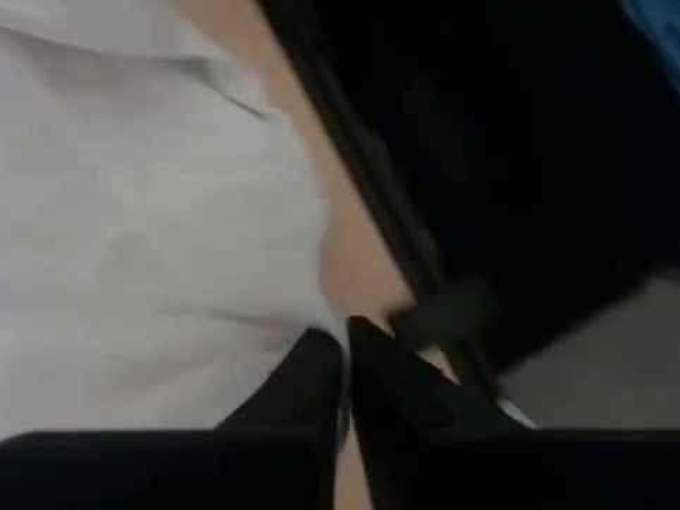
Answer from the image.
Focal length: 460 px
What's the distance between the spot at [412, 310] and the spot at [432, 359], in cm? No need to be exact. 3 cm
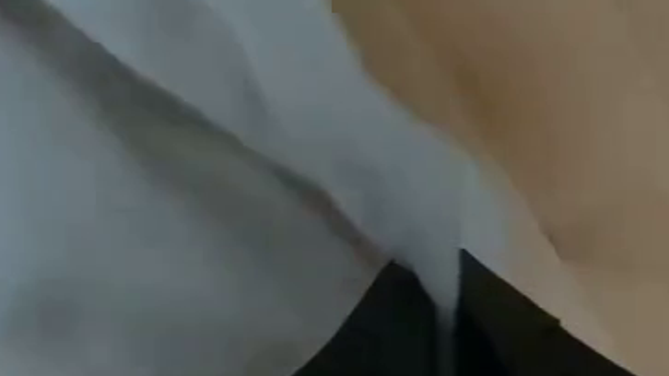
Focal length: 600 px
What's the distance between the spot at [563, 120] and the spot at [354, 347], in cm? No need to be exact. 11 cm
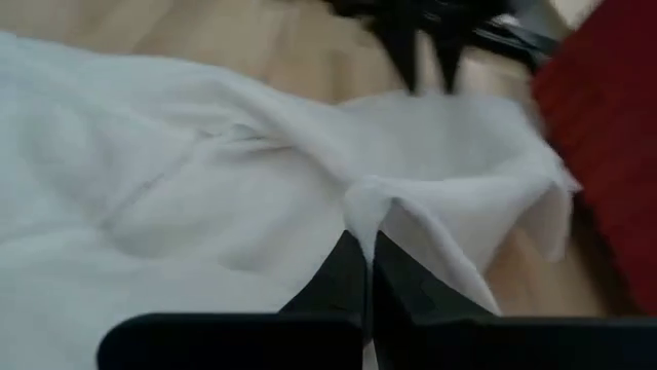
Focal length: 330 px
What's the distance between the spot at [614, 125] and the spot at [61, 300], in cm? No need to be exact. 45 cm
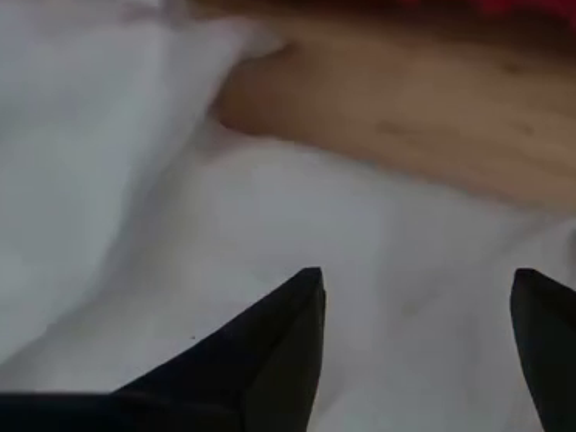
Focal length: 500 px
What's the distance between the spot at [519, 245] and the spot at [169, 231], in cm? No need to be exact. 14 cm
